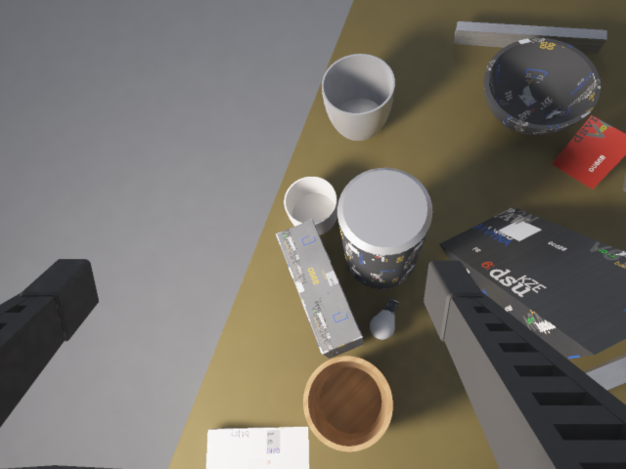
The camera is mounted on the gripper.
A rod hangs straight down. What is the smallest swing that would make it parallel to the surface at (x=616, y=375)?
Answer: 90°.
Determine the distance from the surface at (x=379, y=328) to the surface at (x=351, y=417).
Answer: 0.079 metres.
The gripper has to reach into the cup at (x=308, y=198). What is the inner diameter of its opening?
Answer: 0.047 metres.
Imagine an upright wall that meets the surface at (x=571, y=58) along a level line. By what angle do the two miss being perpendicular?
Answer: 75°.
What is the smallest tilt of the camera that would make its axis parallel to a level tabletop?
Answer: 70°.
